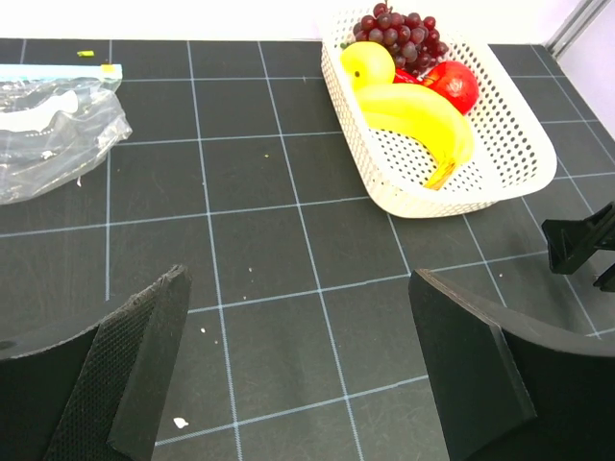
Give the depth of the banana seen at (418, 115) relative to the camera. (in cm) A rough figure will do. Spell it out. Forty-eight centimetres.
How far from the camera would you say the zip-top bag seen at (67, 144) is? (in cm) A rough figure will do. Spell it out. Forty-one centimetres.
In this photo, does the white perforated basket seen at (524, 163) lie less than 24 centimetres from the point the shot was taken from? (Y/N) N.
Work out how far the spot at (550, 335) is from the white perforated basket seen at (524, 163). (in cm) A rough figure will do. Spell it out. Forty-five centimetres.
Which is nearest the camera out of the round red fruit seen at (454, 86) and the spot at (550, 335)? The spot at (550, 335).
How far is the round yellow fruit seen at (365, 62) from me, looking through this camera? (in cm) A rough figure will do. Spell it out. Forty-eight centimetres.
